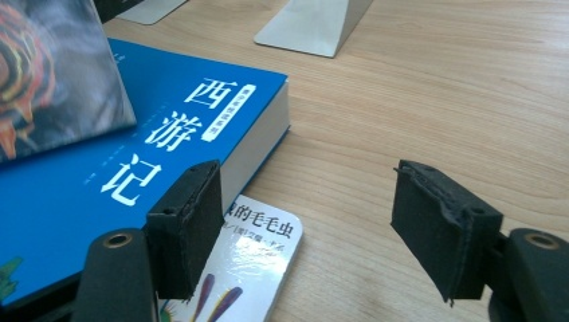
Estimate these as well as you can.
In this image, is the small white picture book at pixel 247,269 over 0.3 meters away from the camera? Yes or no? no
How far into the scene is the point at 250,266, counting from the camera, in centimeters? Its depth is about 13.9 centimeters.
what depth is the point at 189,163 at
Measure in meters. 0.138 meters from the camera.
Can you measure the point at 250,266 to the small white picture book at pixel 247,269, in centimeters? Best guess: 0.2 centimeters.
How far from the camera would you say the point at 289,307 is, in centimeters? Roughly 13.7 centimeters from the viewpoint.
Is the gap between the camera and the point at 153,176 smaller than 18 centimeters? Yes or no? yes
